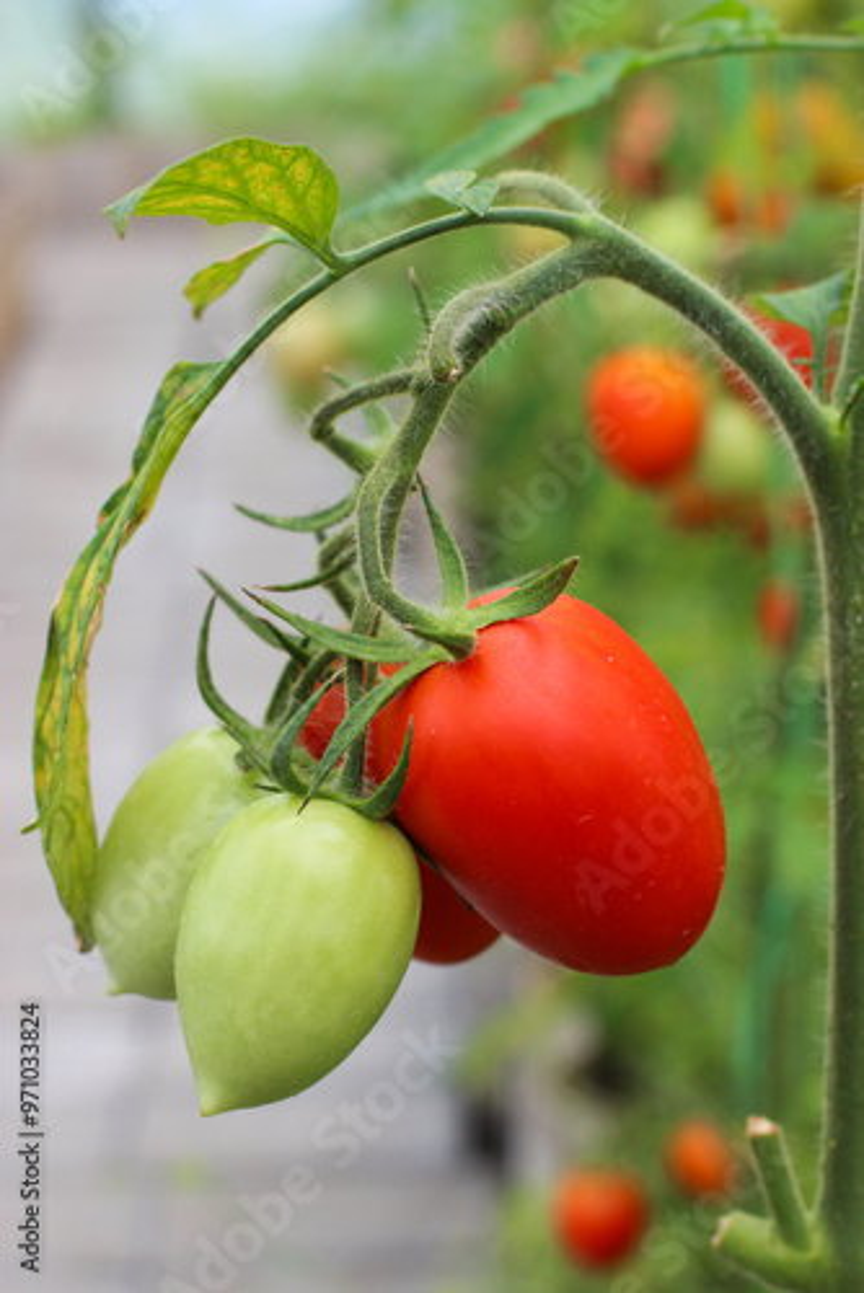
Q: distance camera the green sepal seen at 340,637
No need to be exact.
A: Roughly 450 mm.
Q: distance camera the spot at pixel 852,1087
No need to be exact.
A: Roughly 518 mm.
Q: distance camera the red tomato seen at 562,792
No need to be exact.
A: Roughly 452 mm.
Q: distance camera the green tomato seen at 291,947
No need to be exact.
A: Roughly 437 mm.
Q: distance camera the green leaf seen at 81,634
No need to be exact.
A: Roughly 441 mm.
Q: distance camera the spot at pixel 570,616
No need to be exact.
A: Roughly 469 mm.
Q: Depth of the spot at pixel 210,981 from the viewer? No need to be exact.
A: I'd estimate 439 mm.
